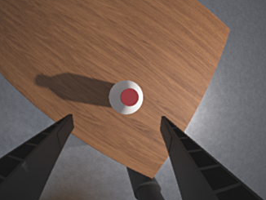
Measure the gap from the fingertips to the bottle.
Roughly 0.096 m.
